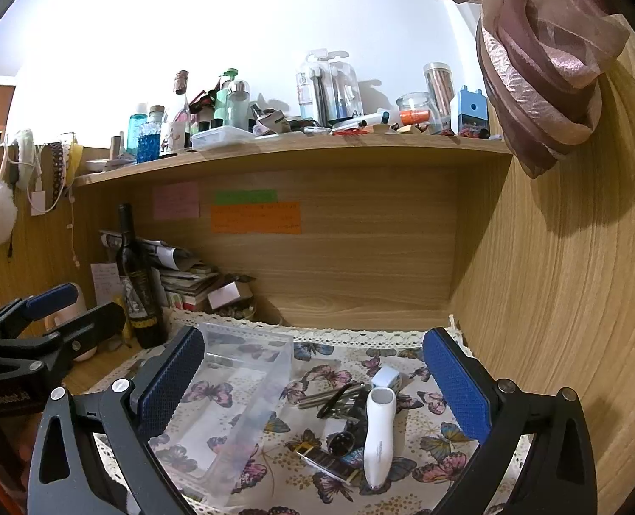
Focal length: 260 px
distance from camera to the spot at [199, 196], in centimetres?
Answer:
Maybe 54.5 cm.
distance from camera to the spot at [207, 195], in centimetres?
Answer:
Maybe 54.2 cm.
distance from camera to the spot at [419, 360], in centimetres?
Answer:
Maybe 41.1 cm.
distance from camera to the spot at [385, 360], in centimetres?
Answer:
Maybe 42.1 cm.
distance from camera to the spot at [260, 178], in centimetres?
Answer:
Maybe 51.5 cm.
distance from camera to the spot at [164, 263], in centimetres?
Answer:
Maybe 46.5 cm.
